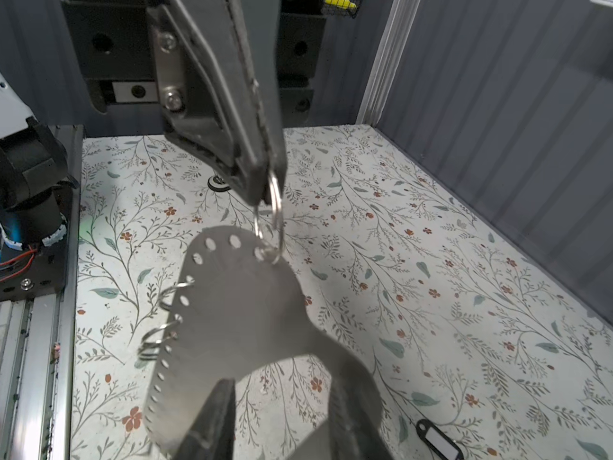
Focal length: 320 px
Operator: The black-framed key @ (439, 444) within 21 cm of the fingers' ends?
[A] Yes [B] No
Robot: B
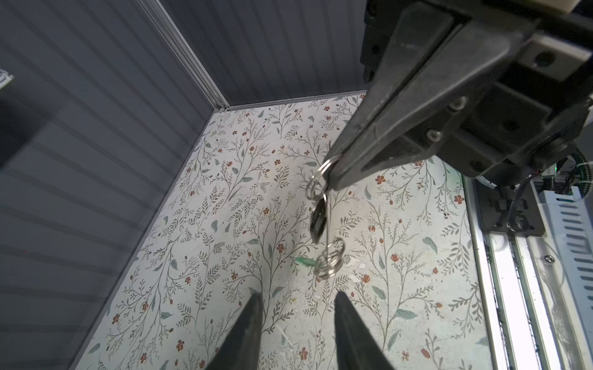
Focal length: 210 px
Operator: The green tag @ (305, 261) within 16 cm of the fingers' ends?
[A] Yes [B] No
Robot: B
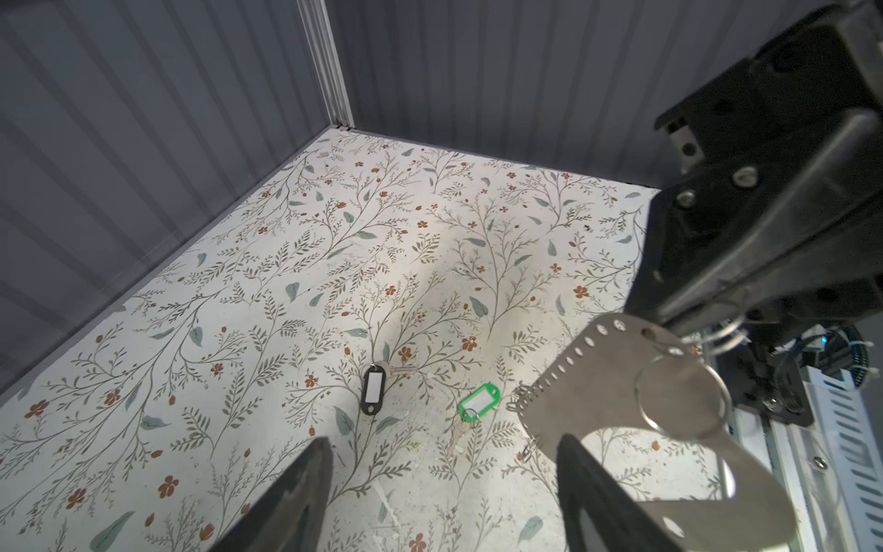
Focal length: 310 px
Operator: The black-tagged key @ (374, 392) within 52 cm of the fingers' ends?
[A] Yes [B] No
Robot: A
